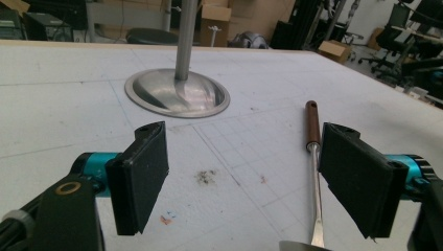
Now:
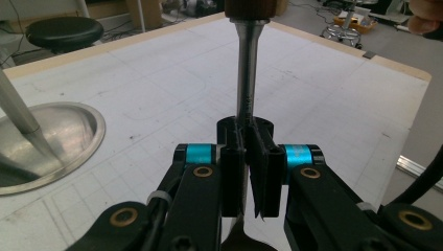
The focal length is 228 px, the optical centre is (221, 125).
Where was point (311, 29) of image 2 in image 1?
hidden
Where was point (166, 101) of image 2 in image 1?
[274, 94]
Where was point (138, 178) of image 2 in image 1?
[264, 135]
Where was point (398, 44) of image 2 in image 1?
out of view
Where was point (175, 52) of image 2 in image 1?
[272, 65]
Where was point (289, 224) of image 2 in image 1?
on the gripper
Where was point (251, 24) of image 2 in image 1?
moved
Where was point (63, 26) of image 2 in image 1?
[155, 35]
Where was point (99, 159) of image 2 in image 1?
[230, 114]
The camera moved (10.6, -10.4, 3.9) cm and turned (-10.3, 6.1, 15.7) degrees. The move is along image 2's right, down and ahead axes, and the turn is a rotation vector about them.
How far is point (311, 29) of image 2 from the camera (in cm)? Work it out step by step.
Same point in image 1: hidden, so can't triangulate
Depth ≈ 250.6 cm
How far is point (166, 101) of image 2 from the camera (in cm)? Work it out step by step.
Same point in image 1: (274, 94)
Lens distortion: small
With the camera's turn undone = (274, 94) rotated by (10.3, -6.1, -15.7) degrees = (235, 42)
Shift in x = 235 - 166 = 69 px
Pixels from centre = 235 - 221 = 14 px
Depth = (focal length * move right - pixels from centre * move ahead) / shift = (228 * 10.6 - 14 * 3.9) / 69 = (2416.8 - 54.6) / 69 = 2362.2 / 69 = 34.2 cm
